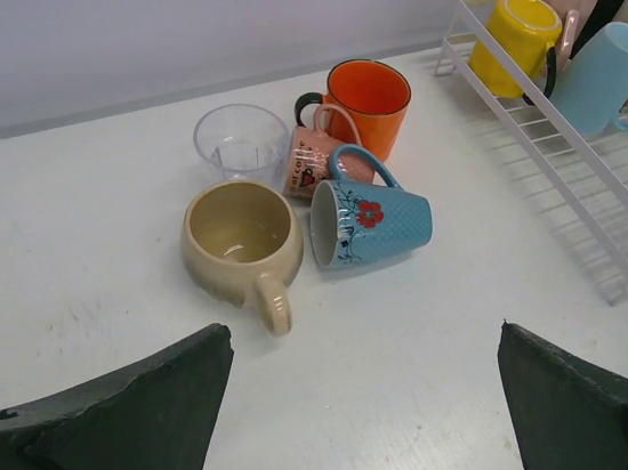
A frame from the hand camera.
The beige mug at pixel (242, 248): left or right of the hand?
Left

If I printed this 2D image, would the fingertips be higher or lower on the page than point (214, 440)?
Higher

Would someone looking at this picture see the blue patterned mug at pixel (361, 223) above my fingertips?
Yes

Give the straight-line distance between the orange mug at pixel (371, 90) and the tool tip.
Around 42.3 cm

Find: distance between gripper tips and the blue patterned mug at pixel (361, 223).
Around 25.0 cm

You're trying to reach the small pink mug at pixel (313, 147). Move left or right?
Left

